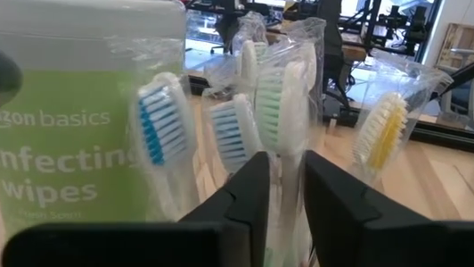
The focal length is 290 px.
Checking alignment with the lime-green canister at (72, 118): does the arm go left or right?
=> Left
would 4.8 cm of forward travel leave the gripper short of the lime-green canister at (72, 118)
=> No
